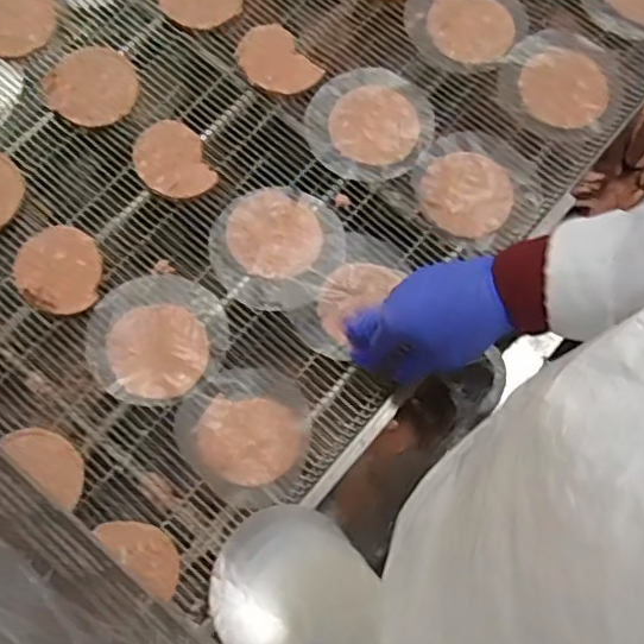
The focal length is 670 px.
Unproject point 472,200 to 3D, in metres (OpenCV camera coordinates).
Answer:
(0.142, -0.114, 0.637)

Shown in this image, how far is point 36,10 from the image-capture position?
70.4 cm

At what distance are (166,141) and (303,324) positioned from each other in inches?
9.01

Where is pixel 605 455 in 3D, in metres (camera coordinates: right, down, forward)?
(0.073, 0.034, 0.168)

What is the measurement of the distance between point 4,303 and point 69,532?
252 mm

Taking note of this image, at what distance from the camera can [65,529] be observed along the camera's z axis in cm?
46.4

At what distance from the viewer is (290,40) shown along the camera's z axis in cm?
69.5

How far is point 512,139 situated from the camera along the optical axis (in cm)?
65.8

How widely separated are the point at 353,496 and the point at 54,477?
53.5 centimetres

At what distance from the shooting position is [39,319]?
2.003ft

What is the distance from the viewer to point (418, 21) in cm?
70.2

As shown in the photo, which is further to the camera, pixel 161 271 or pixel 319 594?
pixel 161 271

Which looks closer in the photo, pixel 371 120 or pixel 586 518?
pixel 586 518

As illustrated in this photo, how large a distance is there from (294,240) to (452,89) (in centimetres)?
22.4

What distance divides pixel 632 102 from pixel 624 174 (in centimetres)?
41.2

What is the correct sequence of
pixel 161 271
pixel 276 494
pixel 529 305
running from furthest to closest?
pixel 161 271 → pixel 276 494 → pixel 529 305

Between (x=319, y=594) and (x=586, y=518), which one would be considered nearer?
(x=586, y=518)

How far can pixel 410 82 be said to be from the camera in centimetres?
67.8

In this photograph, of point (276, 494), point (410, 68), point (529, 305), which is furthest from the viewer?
point (410, 68)

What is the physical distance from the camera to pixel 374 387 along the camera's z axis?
0.59m

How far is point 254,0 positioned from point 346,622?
59.9 cm

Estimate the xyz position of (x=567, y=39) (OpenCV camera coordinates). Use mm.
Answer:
(247, -282, 686)

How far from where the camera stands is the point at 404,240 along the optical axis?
63.1 cm
